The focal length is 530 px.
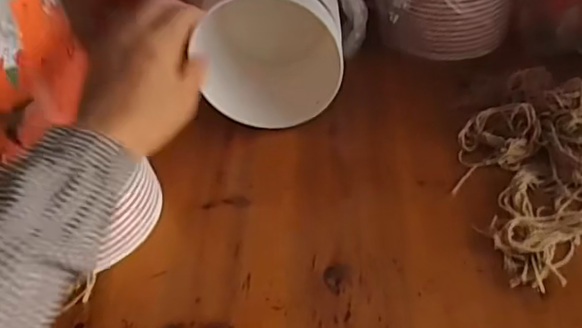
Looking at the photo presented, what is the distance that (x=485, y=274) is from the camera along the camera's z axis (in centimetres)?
45.2

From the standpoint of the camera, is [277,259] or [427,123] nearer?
[277,259]

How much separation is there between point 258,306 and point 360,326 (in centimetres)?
9.4

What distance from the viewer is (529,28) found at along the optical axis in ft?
2.203

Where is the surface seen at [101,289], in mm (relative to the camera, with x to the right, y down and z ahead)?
(-174, 117, 512)

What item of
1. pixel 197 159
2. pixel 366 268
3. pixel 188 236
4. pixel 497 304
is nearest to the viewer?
pixel 497 304

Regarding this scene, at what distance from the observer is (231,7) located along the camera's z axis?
657 millimetres

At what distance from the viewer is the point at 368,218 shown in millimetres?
526

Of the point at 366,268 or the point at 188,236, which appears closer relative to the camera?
the point at 366,268

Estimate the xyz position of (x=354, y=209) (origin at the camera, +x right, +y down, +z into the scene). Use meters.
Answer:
(0.065, 0.046, 0.538)

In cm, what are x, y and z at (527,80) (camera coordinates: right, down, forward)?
(28.3, -10.1, 61.7)

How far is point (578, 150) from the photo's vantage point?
0.523 meters

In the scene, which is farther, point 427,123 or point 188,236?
point 427,123

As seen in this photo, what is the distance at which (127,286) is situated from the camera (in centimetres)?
51.0

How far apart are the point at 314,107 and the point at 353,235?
0.634 ft

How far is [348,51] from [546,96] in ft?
0.818

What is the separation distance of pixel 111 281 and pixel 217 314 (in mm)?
113

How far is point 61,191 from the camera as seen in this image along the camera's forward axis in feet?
1.013

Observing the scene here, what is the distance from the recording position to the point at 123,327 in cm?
47.6

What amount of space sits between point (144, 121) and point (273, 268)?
0.656ft

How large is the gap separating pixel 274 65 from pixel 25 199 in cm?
41.5

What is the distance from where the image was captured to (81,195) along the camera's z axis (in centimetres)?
31.5

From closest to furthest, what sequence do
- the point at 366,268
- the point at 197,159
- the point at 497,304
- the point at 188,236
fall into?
the point at 497,304 → the point at 366,268 → the point at 188,236 → the point at 197,159
